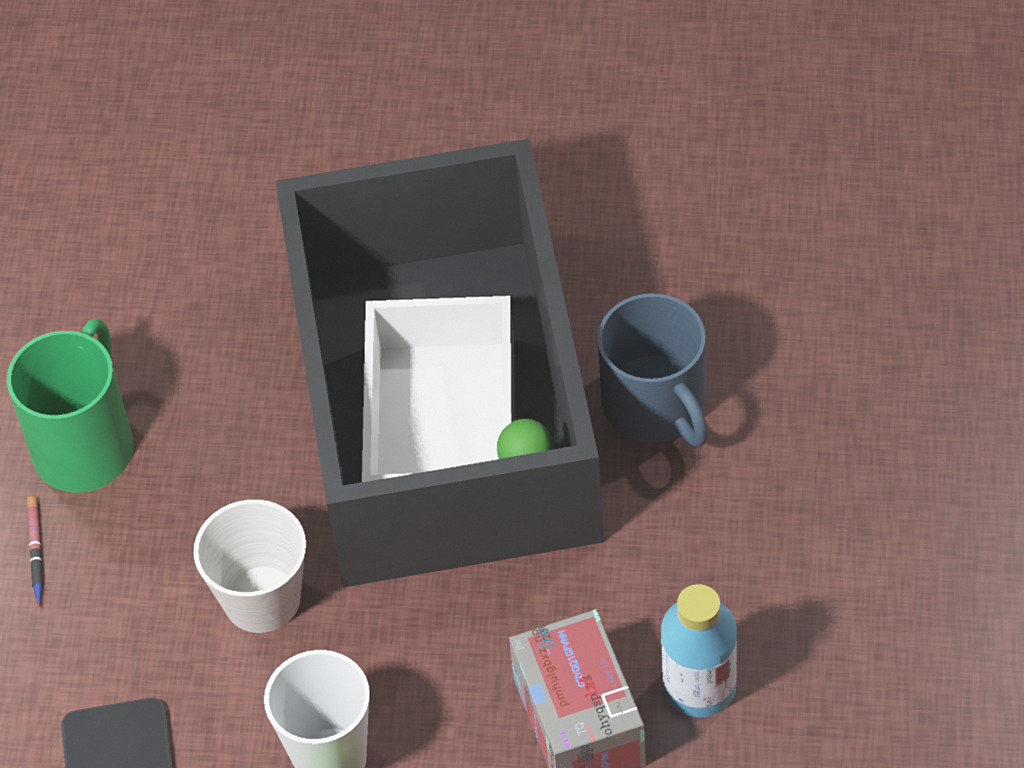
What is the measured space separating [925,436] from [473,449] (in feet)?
1.140

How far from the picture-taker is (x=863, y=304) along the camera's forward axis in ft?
8.376

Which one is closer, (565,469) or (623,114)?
(565,469)

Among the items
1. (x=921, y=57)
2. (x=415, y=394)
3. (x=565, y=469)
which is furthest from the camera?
(x=921, y=57)

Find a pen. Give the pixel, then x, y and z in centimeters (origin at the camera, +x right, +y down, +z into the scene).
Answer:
[35, 546], at (-36.3, 12.4, 246.1)

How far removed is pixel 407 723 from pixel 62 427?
1.123ft

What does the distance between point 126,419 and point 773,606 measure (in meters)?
0.517

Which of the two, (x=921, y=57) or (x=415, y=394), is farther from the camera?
(x=921, y=57)

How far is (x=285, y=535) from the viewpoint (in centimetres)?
240.5

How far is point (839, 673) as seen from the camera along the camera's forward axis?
2.371 m

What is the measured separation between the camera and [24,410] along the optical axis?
2415 millimetres

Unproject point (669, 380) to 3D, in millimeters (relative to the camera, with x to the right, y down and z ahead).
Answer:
(118, -3, 2424)

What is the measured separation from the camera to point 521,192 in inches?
98.75

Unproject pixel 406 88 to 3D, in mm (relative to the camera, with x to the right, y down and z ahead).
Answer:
(-88, -247, 2701)

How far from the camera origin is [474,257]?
8.517 feet

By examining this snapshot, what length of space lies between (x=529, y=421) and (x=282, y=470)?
0.719 ft

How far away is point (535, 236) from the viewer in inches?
96.81

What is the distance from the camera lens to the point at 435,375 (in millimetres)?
2531
